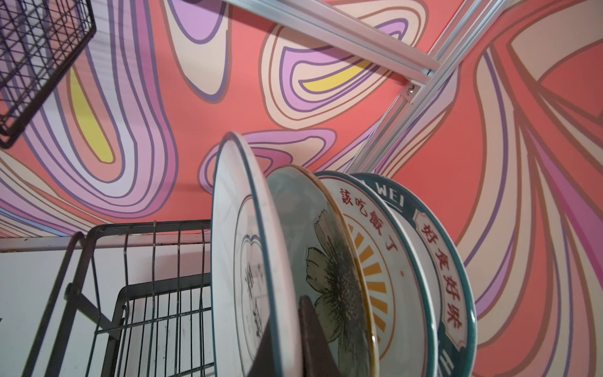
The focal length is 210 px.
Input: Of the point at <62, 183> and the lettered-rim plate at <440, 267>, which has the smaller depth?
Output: the lettered-rim plate at <440, 267>
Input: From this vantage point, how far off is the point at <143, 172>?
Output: roughly 14.6 inches
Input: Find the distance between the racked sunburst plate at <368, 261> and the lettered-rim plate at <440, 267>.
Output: roughly 1.9 inches
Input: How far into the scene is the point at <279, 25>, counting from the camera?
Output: roughly 10.4 inches
